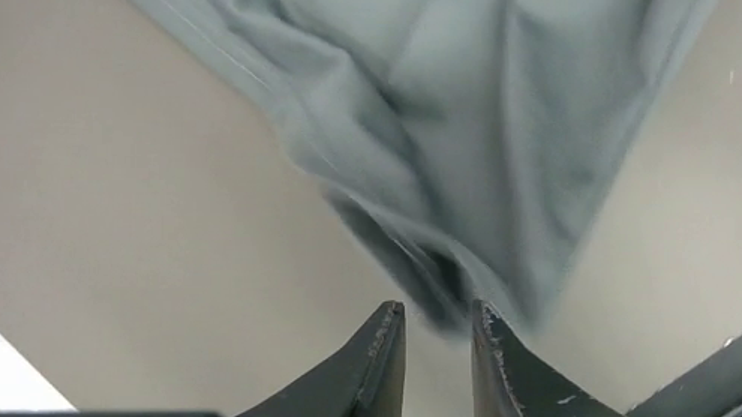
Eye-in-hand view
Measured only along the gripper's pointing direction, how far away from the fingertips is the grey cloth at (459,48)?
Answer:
About 0.149 meters, forward only.
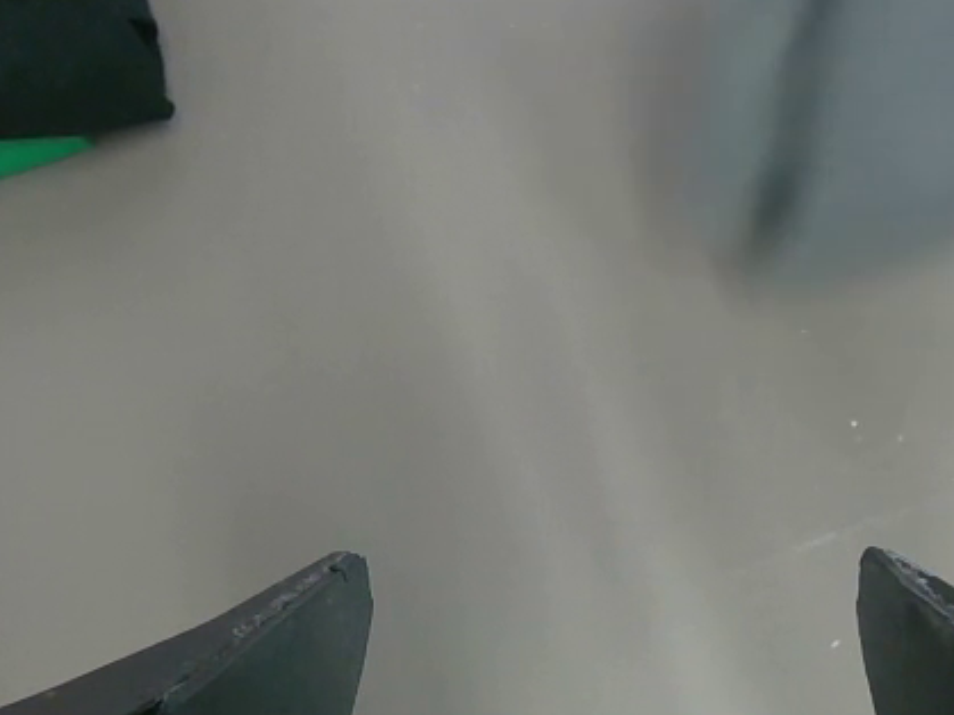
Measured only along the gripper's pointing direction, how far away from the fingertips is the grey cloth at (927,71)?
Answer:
About 0.325 meters, forward only.
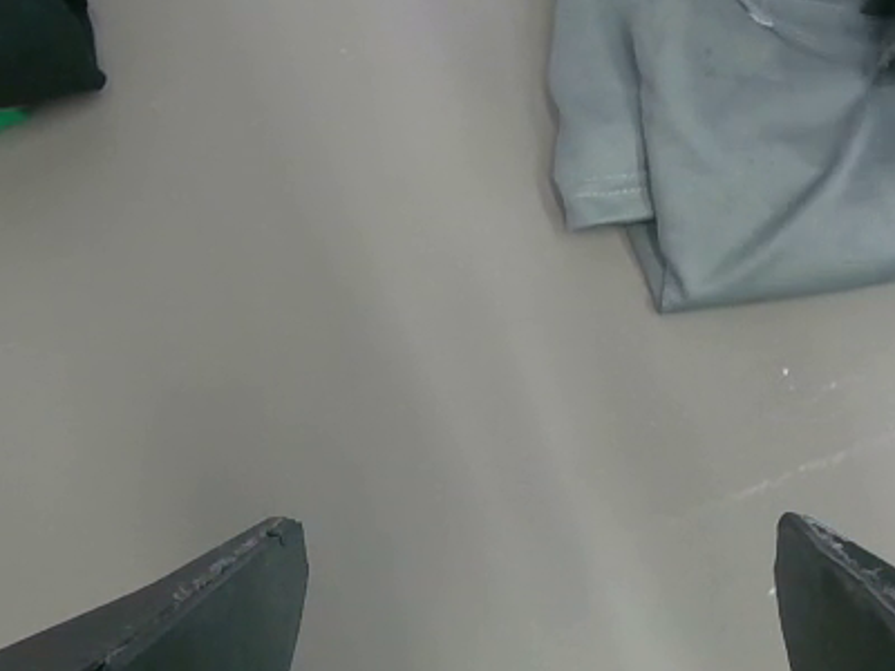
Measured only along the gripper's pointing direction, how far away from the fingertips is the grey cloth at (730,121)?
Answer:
About 0.275 meters, forward only.
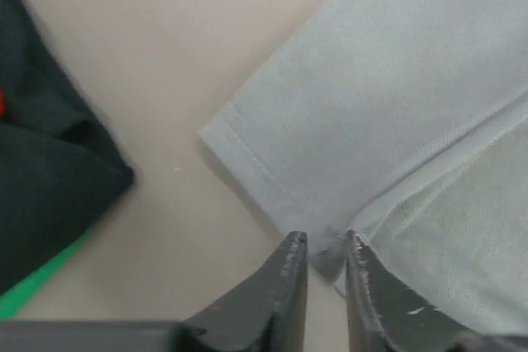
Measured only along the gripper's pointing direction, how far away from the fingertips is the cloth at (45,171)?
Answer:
About 0.039 meters, forward only.
